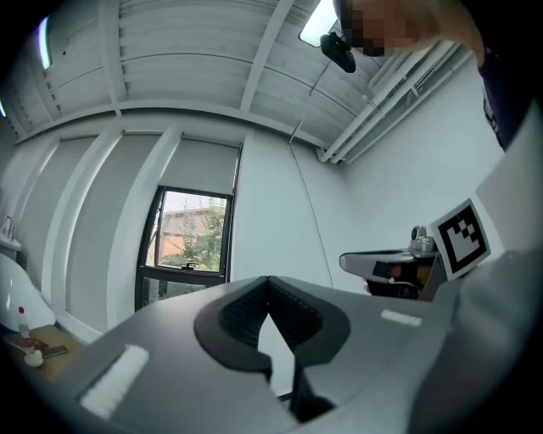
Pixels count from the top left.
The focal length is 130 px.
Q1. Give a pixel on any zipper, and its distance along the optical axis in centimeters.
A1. I'd need a view that shows the zipper, and this one doesn't.

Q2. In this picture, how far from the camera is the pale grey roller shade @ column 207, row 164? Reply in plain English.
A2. Somewhere near 123.1 cm.

